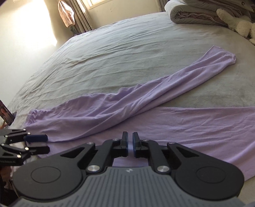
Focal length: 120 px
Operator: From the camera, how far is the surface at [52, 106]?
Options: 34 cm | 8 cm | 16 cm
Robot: 34 cm
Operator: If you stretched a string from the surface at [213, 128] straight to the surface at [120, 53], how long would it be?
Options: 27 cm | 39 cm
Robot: 39 cm
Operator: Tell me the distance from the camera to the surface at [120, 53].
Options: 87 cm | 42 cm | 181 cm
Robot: 42 cm
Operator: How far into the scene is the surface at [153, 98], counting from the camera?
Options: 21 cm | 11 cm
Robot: 21 cm
